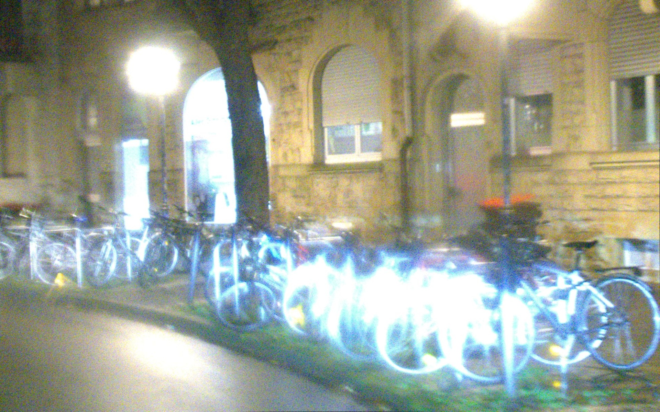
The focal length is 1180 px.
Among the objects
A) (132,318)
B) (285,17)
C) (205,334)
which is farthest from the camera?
(285,17)

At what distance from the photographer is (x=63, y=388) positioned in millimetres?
9107

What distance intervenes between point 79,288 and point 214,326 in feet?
18.1

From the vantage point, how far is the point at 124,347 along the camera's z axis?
11.6m

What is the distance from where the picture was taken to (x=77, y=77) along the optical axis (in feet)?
88.0

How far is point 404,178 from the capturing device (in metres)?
19.0

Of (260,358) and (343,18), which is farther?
(343,18)

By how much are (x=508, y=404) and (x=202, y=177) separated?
1696 centimetres

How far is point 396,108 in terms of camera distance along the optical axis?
19144 millimetres

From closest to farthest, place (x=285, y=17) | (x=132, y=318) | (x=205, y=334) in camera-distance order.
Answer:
1. (x=205, y=334)
2. (x=132, y=318)
3. (x=285, y=17)

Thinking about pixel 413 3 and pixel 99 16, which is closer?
pixel 413 3

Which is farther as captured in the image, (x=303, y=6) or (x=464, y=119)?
(x=303, y=6)

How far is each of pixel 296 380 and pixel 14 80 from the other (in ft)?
65.8

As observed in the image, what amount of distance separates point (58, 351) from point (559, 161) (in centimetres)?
757

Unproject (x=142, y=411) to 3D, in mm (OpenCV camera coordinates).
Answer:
(-1302, 1466, 8294)

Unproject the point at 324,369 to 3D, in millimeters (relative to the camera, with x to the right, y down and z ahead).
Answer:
(-31, 1414, 9961)

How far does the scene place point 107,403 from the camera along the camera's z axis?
8.55m

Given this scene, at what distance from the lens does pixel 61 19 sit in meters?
27.2

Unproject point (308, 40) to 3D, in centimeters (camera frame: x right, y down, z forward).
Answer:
(-35, -290, 2128)

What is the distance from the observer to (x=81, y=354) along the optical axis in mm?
11265

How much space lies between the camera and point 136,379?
967 cm

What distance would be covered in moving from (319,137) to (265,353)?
10.4 m

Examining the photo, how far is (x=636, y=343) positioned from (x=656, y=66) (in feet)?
22.3
